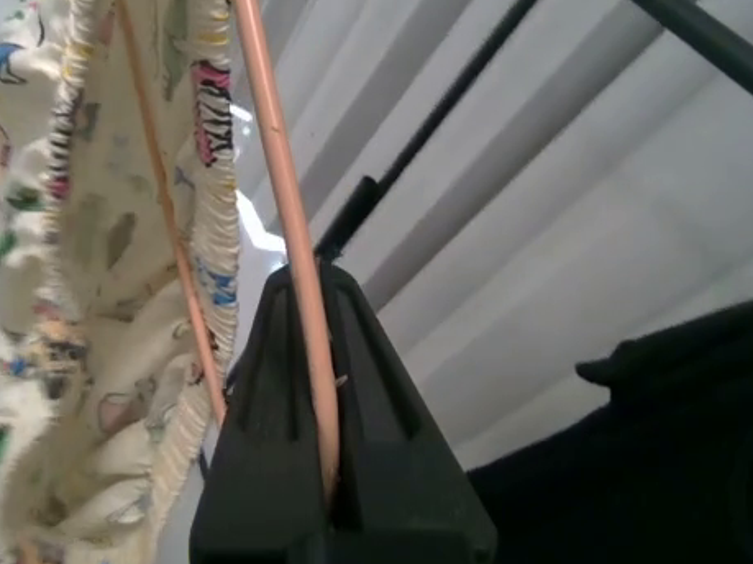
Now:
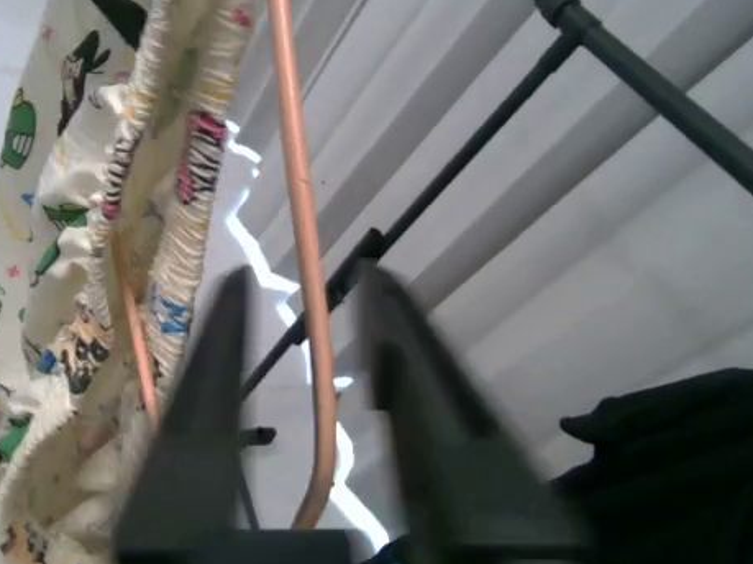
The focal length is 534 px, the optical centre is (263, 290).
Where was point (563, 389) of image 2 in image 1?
[573, 326]
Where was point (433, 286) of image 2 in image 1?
[437, 228]
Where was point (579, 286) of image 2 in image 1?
[586, 219]
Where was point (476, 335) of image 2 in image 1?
[483, 275]
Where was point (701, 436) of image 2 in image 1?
[716, 363]
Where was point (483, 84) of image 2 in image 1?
[476, 13]
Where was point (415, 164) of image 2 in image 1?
[410, 106]
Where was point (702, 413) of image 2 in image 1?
[717, 339]
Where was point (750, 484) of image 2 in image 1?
out of view
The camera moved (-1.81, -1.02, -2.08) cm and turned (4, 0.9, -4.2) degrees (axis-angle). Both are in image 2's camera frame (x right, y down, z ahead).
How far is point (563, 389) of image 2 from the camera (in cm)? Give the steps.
In image 1: (573, 326)
Lens distortion: small
Corrected for the turn = (573, 326) rotated by (-4, -0.9, 4.2) degrees = (560, 386)
Disparity in x = 560 - 563 = -3 px, too small to triangulate
Depth by eye ~ 94.6 cm
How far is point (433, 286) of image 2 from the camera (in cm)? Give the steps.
In image 1: (437, 228)
Lens distortion: small
Corrected for the turn = (437, 228) rotated by (-4, -0.9, 4.2) degrees = (430, 278)
Disparity in y = 278 - 286 = -8 px, too small to triangulate
Depth by eye ~ 120.7 cm
